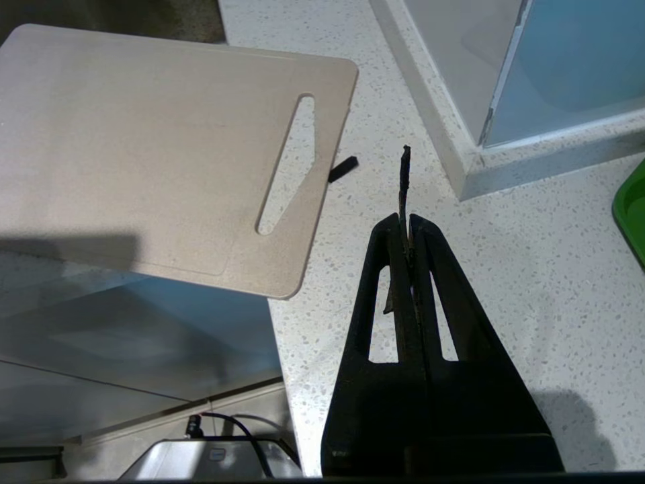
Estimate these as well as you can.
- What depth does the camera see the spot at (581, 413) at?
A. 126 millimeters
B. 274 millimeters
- B
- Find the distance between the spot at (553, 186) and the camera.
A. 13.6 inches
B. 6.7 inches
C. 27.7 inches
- A
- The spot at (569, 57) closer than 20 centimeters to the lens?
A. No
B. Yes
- A
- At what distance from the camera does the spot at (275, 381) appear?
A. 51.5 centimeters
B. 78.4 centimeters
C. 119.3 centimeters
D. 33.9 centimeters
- C
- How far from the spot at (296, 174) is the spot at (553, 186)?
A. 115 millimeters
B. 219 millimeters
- B
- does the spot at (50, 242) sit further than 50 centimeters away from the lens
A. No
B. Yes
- A
